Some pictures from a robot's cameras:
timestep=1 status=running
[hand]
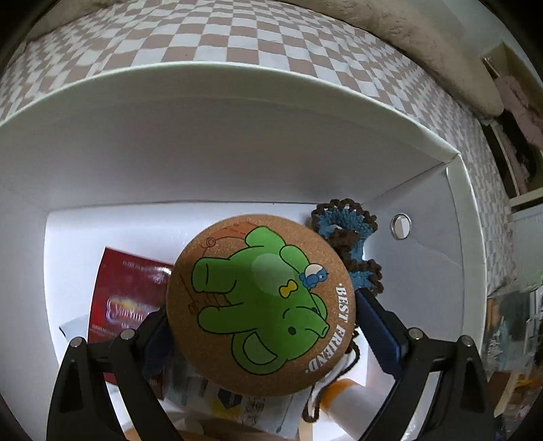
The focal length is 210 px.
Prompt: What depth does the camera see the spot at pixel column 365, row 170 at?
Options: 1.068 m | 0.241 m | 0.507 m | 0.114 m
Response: 0.114 m

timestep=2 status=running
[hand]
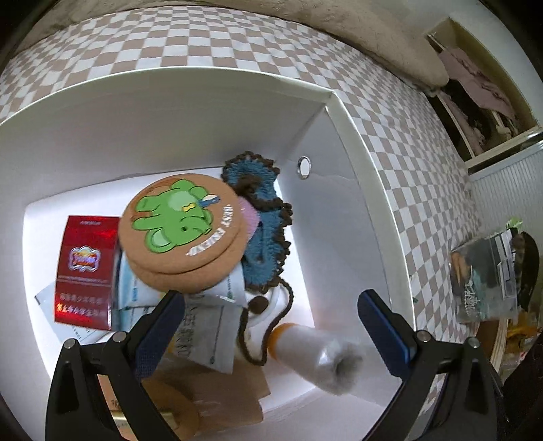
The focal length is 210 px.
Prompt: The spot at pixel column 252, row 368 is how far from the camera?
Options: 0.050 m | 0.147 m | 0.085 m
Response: 0.147 m

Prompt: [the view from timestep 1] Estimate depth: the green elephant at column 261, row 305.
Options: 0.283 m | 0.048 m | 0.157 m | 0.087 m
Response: 0.087 m

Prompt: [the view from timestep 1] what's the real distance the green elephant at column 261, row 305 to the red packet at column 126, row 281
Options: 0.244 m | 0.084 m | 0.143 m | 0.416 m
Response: 0.084 m

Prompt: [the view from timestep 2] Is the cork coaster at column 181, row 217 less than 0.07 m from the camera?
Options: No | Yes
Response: No

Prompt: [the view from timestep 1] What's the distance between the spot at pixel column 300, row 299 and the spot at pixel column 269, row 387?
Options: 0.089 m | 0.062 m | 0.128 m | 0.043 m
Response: 0.043 m

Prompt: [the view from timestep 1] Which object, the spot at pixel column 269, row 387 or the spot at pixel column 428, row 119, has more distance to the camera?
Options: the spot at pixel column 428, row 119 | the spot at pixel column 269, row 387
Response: the spot at pixel column 428, row 119

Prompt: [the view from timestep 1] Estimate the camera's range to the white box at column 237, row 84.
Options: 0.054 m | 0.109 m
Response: 0.054 m

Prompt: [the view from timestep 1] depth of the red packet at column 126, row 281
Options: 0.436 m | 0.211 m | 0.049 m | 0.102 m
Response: 0.102 m

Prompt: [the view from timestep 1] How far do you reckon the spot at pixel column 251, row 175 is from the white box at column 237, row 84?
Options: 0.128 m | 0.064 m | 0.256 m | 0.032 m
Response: 0.064 m

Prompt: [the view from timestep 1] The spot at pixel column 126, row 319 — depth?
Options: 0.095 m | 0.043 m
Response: 0.095 m

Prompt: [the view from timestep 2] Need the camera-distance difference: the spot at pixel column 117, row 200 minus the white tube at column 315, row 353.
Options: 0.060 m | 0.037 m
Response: 0.037 m

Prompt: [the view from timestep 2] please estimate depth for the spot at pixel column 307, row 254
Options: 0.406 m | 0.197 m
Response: 0.197 m

